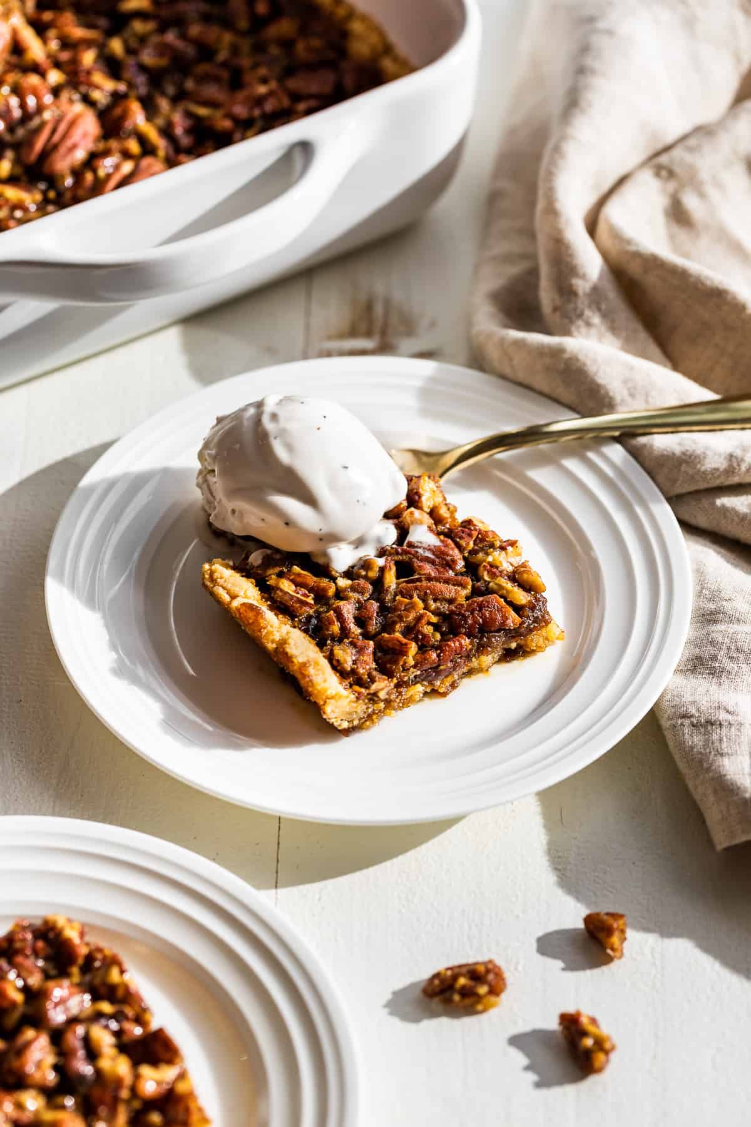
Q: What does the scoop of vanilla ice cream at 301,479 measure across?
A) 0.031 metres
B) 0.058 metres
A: B) 0.058 metres
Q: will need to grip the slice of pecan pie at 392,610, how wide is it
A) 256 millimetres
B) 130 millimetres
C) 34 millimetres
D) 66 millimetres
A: D) 66 millimetres
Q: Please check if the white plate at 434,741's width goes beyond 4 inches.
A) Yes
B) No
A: A) Yes
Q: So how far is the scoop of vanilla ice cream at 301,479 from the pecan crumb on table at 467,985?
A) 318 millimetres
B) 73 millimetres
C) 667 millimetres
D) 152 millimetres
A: D) 152 millimetres
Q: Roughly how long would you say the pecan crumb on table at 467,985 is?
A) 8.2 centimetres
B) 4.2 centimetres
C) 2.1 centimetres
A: C) 2.1 centimetres
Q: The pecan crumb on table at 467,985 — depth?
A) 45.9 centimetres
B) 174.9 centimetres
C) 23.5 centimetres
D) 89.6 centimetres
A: A) 45.9 centimetres
